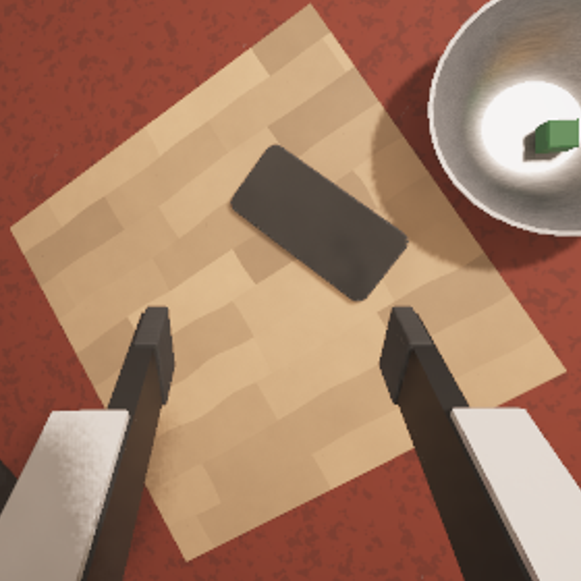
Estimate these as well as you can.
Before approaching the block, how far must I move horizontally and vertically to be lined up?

22.5 centimeters right, 1.0 centimeters up

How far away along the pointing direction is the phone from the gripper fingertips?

21.9 centimeters

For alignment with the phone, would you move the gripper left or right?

right

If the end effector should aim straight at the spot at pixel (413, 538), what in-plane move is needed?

12.9 centimeters right, 30.4 centimeters down

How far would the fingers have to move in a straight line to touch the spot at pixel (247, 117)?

29.2 centimeters

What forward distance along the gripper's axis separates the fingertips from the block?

20.1 centimeters

